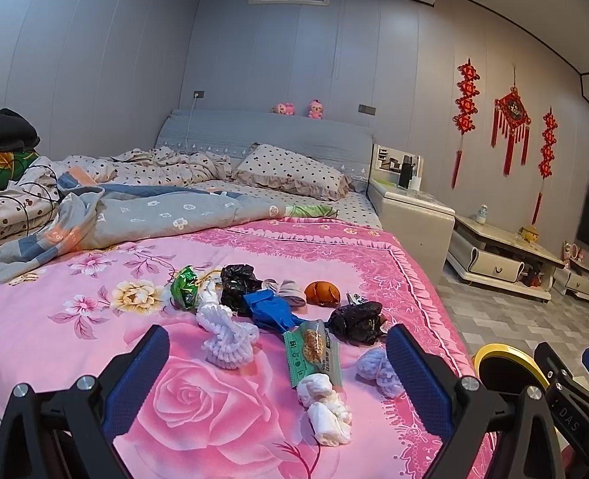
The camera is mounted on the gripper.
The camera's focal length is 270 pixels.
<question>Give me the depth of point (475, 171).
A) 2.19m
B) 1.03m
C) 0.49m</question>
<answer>A</answer>
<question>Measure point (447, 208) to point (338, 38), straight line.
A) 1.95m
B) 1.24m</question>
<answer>A</answer>
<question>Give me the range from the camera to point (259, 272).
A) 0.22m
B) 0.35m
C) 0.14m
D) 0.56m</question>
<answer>D</answer>
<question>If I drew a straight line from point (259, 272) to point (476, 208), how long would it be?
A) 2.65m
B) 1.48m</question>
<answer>A</answer>
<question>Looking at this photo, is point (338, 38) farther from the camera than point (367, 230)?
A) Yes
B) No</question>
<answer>A</answer>
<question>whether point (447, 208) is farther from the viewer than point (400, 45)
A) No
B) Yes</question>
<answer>A</answer>
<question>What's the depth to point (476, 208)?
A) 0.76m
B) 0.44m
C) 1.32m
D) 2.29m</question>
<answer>D</answer>
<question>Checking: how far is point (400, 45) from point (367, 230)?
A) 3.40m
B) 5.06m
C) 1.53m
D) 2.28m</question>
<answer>D</answer>
